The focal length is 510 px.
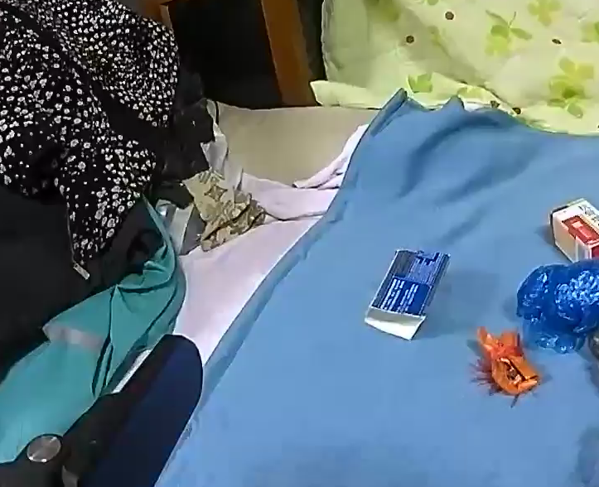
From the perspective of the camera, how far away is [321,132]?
66.1 cm

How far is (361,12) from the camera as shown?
831mm

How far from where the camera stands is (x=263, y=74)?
100.5cm

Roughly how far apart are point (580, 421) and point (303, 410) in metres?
0.17

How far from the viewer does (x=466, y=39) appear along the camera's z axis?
2.305 feet

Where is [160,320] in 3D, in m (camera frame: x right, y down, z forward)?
(-0.112, 0.062, 0.393)

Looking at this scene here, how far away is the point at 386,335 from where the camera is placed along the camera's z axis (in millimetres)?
341

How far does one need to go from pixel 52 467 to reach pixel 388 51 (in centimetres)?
82.8

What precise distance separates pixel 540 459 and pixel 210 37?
1.01 metres

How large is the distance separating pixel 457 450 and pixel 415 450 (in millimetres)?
24

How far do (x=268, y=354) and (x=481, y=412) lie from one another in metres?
0.15

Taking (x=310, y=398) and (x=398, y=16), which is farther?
(x=398, y=16)

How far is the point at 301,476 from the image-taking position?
0.27 meters

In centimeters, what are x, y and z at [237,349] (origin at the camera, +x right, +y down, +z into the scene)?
(-4.6, 7.6, 36.0)

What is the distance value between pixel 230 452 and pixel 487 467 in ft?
0.49

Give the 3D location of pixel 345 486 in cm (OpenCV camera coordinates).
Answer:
(1.9, 13.4, 25.7)

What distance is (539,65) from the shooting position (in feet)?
2.14

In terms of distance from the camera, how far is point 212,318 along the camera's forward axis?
39.7cm

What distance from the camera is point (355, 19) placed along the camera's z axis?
0.84 meters
